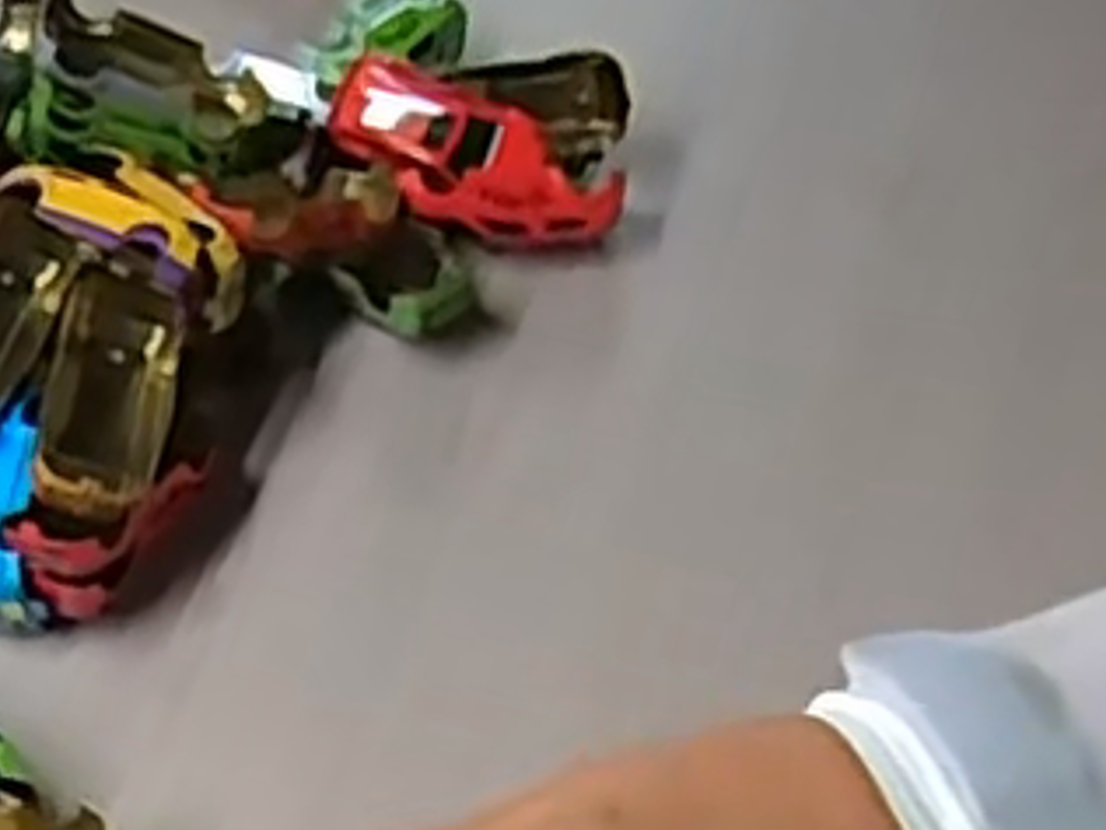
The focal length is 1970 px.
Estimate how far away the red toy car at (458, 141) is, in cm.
53.7
